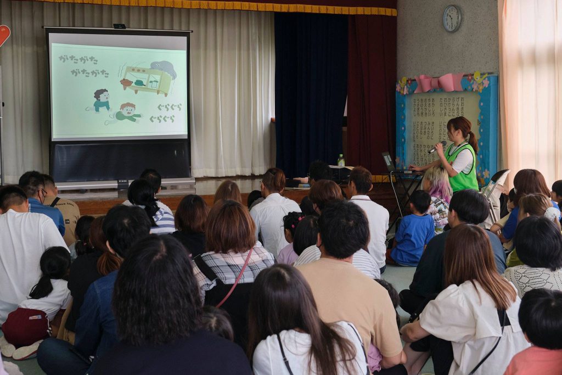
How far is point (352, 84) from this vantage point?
7.14 meters

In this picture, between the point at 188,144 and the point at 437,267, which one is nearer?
the point at 437,267

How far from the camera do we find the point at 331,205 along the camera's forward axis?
2111mm

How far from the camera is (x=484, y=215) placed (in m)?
2.81

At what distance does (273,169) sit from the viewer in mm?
4023

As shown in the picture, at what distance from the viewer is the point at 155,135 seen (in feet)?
23.4

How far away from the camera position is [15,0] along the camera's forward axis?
22.4 ft

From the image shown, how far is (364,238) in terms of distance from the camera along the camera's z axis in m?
2.03

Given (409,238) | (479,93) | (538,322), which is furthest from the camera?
(479,93)

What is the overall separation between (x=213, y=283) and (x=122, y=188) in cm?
480

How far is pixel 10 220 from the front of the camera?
3.19m

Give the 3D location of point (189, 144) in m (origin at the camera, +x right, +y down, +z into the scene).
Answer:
(-1.12, -0.53, 7.24)

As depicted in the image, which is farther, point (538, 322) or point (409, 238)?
point (409, 238)

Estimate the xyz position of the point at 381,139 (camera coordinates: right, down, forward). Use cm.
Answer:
(123, -59, 719)

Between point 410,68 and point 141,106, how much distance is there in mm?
3216

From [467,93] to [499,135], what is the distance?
22.8 inches

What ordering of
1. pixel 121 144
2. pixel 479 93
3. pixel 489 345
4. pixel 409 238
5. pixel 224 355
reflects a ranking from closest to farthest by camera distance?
pixel 224 355, pixel 489 345, pixel 409 238, pixel 479 93, pixel 121 144

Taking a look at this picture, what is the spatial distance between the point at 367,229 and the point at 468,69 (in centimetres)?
452

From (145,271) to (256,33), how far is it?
280 inches

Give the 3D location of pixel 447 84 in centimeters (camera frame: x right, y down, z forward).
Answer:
(175, -108, 619)

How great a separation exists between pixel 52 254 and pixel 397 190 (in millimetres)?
4814

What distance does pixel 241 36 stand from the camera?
798 cm

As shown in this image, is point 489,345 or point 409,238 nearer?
point 489,345
